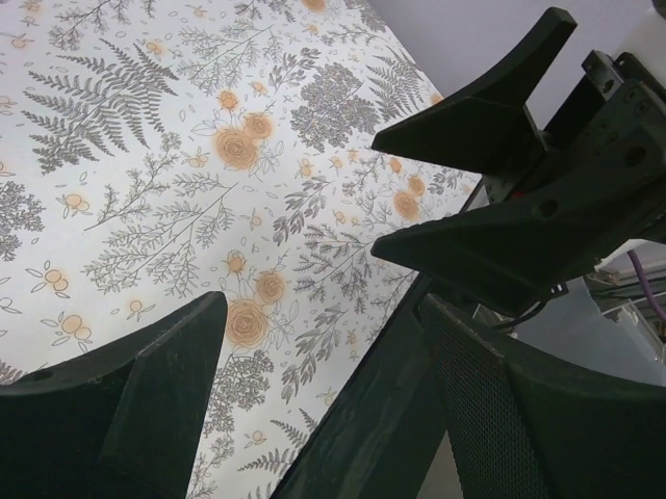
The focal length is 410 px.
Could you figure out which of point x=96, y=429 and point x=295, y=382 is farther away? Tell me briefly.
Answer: Point x=295, y=382 is farther.
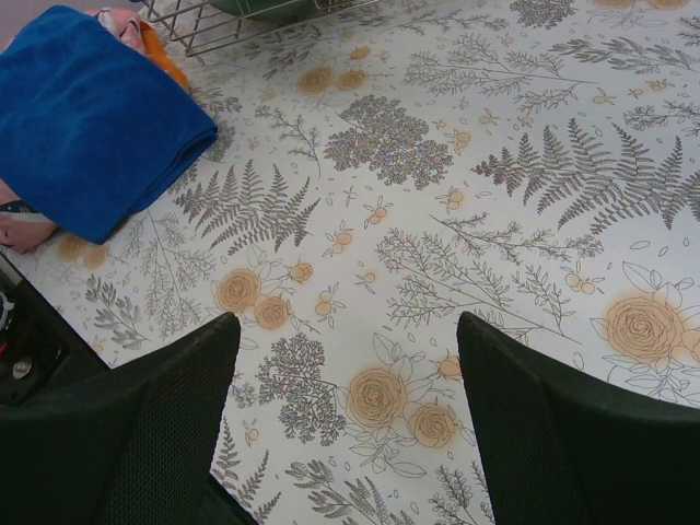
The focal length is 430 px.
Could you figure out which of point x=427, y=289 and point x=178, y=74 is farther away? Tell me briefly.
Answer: Point x=178, y=74 is farther.
